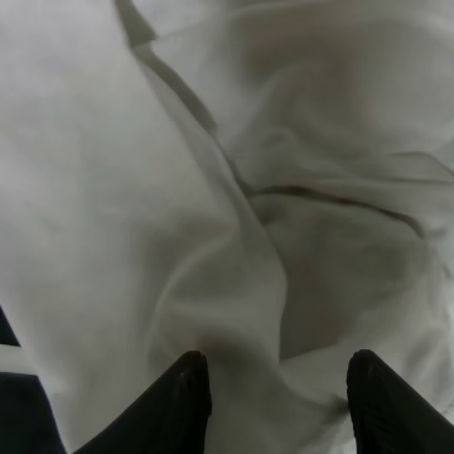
gripper line to the white cloth at pixel (322, 183), vertical (wrist cam): Up by 29 mm
the white cloth at pixel (322, 183) side relative to gripper (left/right): Right
the white cloth at pixel (322, 183) forward separation from fingertips along the gripper's pointing direction: 48 mm
